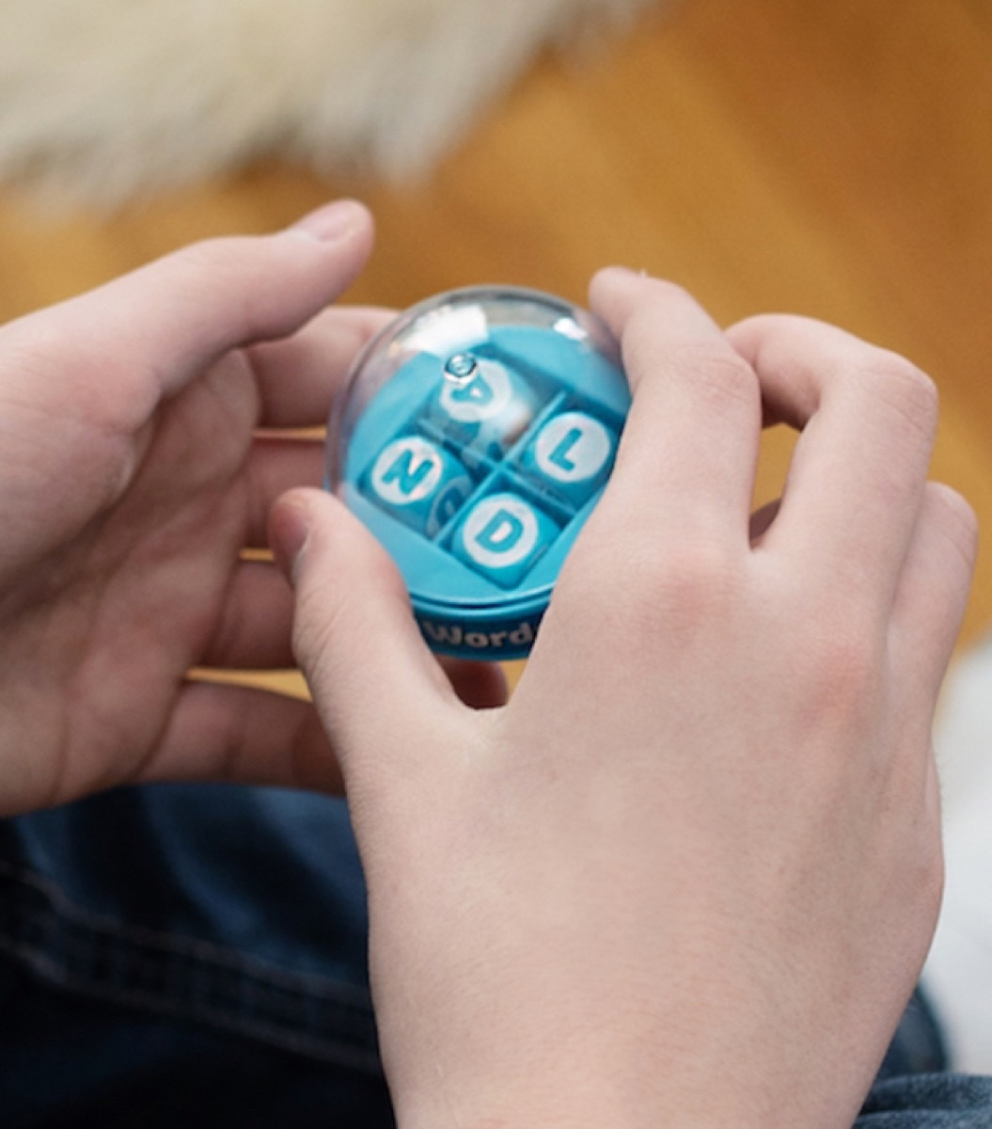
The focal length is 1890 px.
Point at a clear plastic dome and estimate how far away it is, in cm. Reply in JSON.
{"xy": [480, 453], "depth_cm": 32.7}
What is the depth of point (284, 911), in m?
0.377
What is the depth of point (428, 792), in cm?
27.1
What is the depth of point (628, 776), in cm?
26.3
